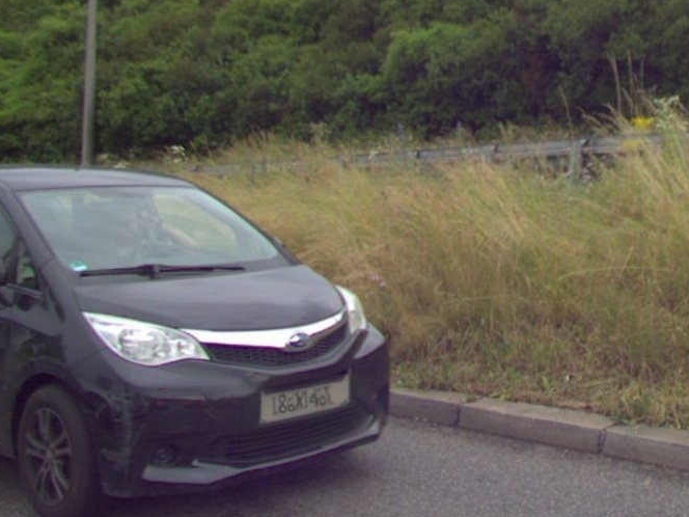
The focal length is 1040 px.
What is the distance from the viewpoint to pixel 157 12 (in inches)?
1891

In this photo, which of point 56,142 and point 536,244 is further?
point 56,142

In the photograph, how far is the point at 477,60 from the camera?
95.4 feet

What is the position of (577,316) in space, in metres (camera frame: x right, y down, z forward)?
(1.56, 0.38, 6.84)

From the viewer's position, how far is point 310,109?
32.7 m

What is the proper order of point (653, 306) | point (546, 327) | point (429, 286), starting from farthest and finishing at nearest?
point (429, 286)
point (546, 327)
point (653, 306)

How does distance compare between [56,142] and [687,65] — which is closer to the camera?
[687,65]

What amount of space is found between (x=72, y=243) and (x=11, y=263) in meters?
1.56

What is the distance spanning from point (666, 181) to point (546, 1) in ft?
71.0

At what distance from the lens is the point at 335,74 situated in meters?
33.4

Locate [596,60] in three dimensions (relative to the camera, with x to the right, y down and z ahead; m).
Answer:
(6.53, -4.94, 25.93)

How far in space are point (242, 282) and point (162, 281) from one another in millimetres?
444

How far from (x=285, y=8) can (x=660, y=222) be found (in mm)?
32162

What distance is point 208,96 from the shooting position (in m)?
36.0

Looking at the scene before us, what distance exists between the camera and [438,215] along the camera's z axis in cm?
895

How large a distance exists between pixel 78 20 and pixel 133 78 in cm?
916

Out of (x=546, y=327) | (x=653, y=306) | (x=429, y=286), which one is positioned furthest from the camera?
(x=429, y=286)

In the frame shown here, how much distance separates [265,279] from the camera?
5.71 m

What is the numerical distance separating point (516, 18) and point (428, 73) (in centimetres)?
305

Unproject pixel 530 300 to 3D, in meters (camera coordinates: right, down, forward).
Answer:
(1.31, 0.29, 7.16)

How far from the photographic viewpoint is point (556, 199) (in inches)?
347

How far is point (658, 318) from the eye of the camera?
6.31 metres

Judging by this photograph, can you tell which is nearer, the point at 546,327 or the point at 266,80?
the point at 546,327
